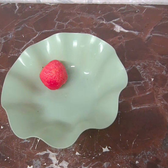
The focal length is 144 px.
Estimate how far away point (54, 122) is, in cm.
28.0
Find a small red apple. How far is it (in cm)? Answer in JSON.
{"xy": [53, 74], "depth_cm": 28.7}
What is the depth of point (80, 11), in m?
0.448
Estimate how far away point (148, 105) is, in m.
0.274
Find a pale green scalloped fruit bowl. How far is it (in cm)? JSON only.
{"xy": [61, 130], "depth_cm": 25.2}
